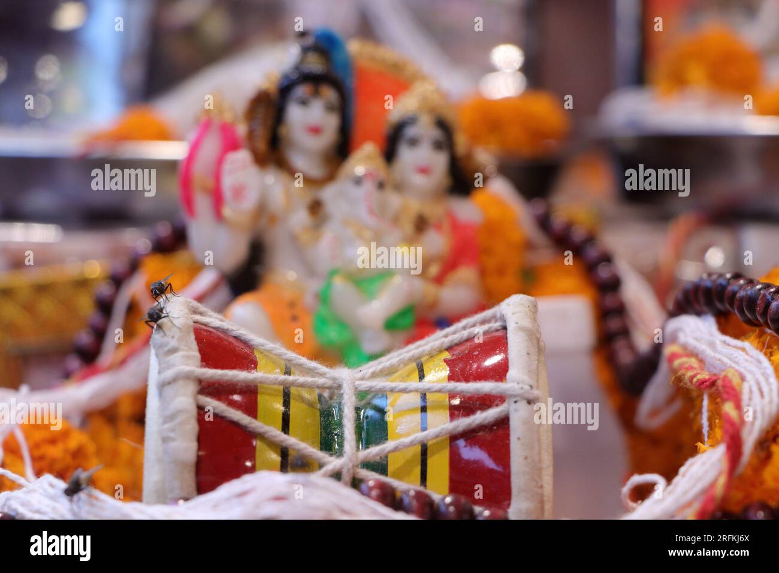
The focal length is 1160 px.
- Which is more close to camera, the white string lacing on drum at (x=351, y=388) or the child deity figure?
= white string lacing on drum
- checking depth order, pixel (x=321, y=418) or pixel (x=313, y=82) nearer the camera?
= pixel (x=321, y=418)
- What's the depth to pixel (x=421, y=474) (inches)? Roughly is fine. Leave out the unit.
= 14
- Depth estimate for pixel (x=253, y=430), please. Use inches. Roughly is fine. Leave out the unit.
= 14
- how far between the white string lacing on drum at (x=351, y=388) and the child deity figure at (x=357, y=267)
Use inches. Roughly is fine. Leave out the unit.
= 4
